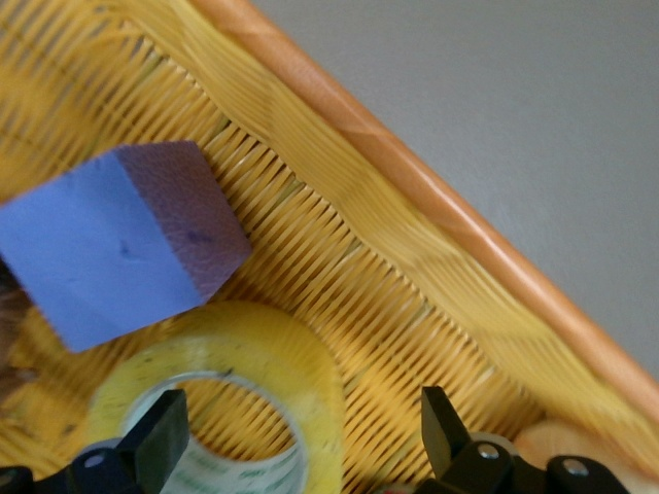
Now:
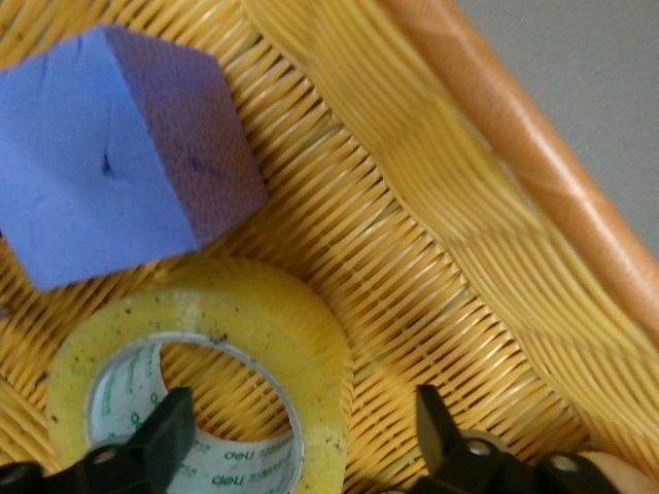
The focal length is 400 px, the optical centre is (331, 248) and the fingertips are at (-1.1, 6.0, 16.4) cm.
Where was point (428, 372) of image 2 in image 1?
[406, 376]
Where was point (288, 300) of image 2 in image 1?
[279, 332]
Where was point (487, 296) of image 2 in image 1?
[442, 307]
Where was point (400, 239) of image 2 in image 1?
[365, 268]
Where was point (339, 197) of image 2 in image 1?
[310, 240]
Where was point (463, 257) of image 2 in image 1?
[417, 278]
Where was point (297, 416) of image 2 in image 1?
[297, 430]
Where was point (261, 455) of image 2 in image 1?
[272, 470]
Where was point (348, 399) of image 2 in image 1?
[340, 410]
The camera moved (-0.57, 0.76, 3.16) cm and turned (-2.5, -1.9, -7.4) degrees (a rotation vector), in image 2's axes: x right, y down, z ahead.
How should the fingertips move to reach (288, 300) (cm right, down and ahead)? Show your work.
Same point in image 1: (279, 332)
Lens distortion: small
With the camera's turn undone = (279, 332) rotated by (2.5, 1.9, 7.4) degrees = (284, 307)
Disparity in y = 307 - 300 = 7 px, too small to triangulate
Depth by eye ~ 14.6 cm
Right of the camera = (x - centre x) * depth / focal length = (288 - 331) * 14.6 / 400 = -1.6 cm
Down from the camera = (y - centre y) * depth / focal length = (300 - 248) * 14.6 / 400 = 1.9 cm
From the fingertips = (right, down, depth) - fingertips = (-1.6, 1.9, 14.6) - (-1.1, 6.0, 16.4) = (-0.5, -4.1, -1.8) cm
If I closed now, would that point be between the fingertips? no
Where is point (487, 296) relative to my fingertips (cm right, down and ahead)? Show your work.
Same point in image 1: (442, 307)
Lens distortion: small
With the camera's turn undone = (442, 307) rotated by (2.5, 1.9, 7.4) degrees = (448, 304)
Disparity in x = 448 - 487 = -39 px
Pixels from centre = 448 - 331 = 117 px
Depth = (focal length * move right - pixels from centre * move ahead) / disparity = (400 * (-0.57) - 117 * 3.16) / (-39) = (-228 - 369.72) / (-39) = -597.72 / (-39) = 15.3 cm
Right of the camera = (x - centre x) * depth / focal length = (487 - 331) * 15.3 / 400 = 6.0 cm
Down from the camera = (y - centre y) * depth / focal length = (296 - 248) * 15.3 / 400 = 1.8 cm
From the fingertips = (right, down, depth) - fingertips = (6.0, 1.8, 15.3) - (-1.1, 6.0, 16.4) = (7.1, -4.2, -1.1) cm
If I closed now, would that point be between the fingertips? no
